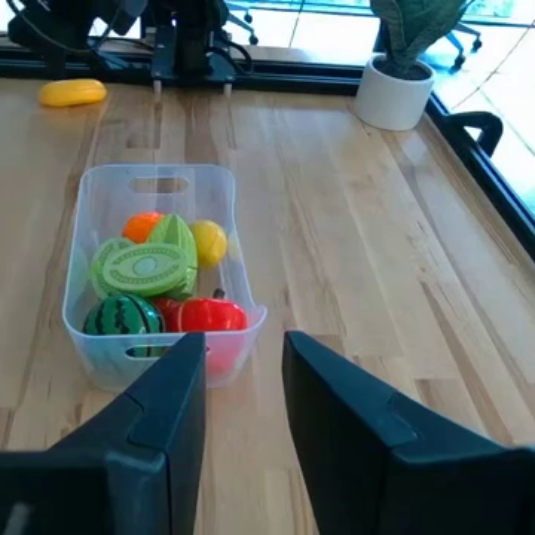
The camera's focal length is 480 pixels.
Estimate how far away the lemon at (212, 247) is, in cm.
41.6
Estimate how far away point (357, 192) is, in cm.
57.6
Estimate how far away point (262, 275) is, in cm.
46.6
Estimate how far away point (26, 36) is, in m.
0.484
